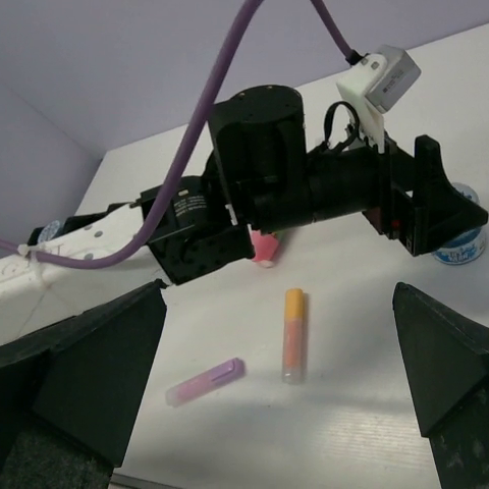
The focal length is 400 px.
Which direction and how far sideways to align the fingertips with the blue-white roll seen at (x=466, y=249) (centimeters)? Right: 19 cm.
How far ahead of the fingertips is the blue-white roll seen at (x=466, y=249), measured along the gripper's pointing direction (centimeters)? 18 cm.
